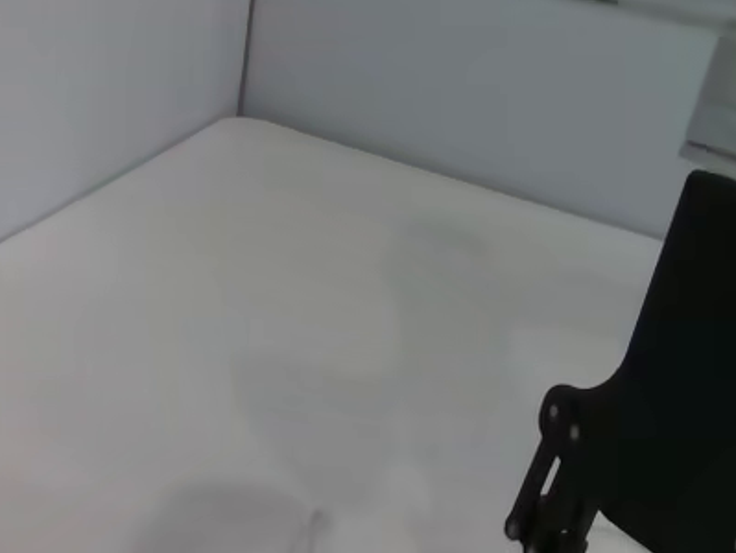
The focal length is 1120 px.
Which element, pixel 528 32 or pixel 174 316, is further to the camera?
pixel 528 32

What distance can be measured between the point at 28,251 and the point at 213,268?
0.322 feet

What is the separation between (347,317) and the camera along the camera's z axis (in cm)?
60.3

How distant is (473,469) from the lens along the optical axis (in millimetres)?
504

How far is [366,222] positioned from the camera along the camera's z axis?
716 mm

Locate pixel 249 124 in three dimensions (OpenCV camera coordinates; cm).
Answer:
(-8.7, -11.2, 82.6)

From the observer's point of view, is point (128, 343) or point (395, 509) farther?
point (128, 343)

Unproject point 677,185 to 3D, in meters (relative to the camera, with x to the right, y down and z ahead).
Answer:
(0.206, -0.061, 0.752)

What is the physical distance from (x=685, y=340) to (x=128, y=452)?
277 millimetres

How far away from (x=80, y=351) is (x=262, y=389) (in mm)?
88

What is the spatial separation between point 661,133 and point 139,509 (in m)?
0.451

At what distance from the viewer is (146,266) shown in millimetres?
615

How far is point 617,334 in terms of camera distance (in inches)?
25.32

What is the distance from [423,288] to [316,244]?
73 mm

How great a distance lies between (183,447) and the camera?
48.2 centimetres

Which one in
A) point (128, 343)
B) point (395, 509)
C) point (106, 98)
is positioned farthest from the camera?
point (106, 98)

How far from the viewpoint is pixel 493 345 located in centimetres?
60.5

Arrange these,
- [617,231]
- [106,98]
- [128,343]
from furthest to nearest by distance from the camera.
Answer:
[617,231] > [106,98] > [128,343]

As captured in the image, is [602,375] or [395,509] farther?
[602,375]

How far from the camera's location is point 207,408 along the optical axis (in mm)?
509

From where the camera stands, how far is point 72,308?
1.848 ft

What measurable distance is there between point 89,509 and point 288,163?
0.384 m

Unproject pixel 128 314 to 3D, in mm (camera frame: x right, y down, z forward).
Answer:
(-121, 19, 567)
